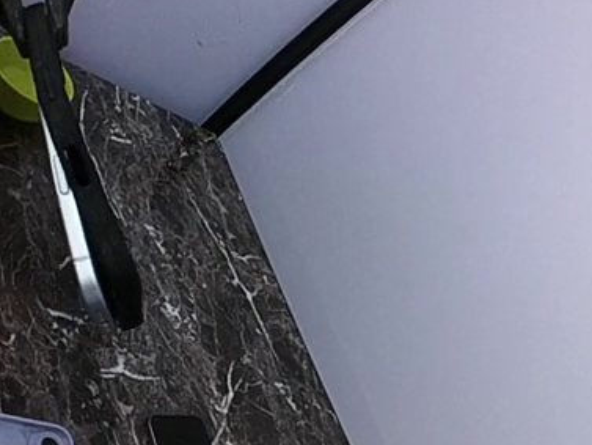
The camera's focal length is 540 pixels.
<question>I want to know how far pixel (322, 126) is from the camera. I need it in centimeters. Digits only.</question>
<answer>87.6</answer>
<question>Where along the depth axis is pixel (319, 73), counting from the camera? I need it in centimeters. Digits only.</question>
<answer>90.8</answer>
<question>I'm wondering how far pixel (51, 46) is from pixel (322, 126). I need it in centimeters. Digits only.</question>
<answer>69.5</answer>
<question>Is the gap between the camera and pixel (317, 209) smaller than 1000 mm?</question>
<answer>Yes</answer>
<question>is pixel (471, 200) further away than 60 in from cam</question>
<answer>No</answer>
